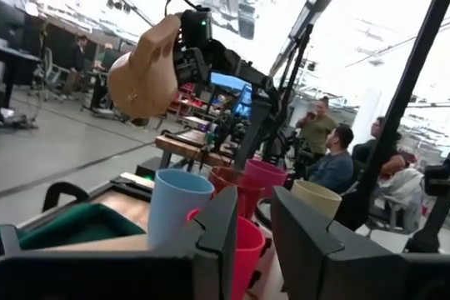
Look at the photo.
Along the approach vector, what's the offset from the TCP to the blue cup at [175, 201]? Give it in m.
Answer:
0.188 meters.
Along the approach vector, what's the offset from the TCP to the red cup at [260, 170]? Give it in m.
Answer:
0.321 meters.
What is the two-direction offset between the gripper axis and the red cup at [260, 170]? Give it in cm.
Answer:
Right by 3.4 centimeters, down by 12.8 centimeters.
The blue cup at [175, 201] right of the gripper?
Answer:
No.
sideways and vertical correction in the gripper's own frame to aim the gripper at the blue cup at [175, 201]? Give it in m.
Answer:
Left by 0.080 meters, down by 0.110 meters.
